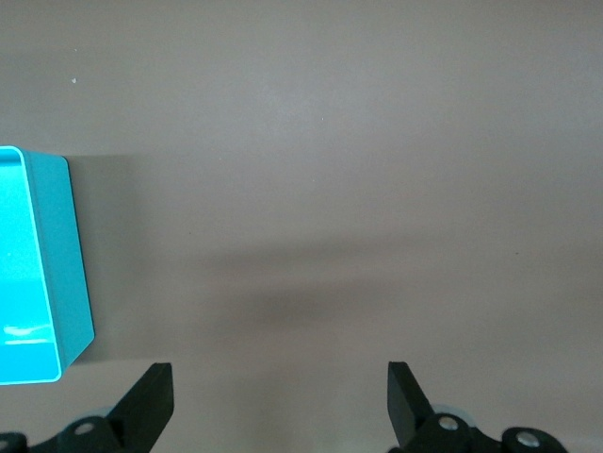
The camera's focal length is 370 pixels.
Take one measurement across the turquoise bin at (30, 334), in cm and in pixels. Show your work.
Physical span ~ 31.7 cm
Opposite edges: (47, 155), (47, 381)
Span in pixels = 381 - 155 = 226 px
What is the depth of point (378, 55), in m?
0.52
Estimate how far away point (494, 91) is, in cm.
52.6
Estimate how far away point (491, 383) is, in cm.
62.0
